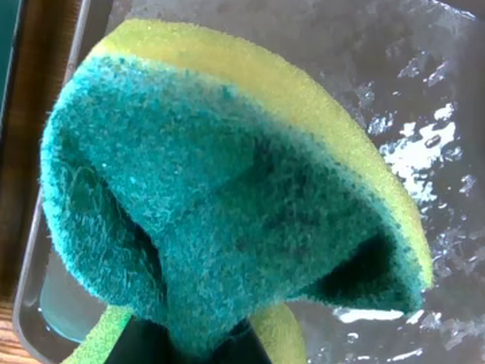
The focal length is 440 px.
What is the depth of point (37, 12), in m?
0.214
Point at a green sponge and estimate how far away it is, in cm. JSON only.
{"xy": [228, 204], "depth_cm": 7.0}
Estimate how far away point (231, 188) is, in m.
0.070
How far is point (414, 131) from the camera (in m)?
0.259
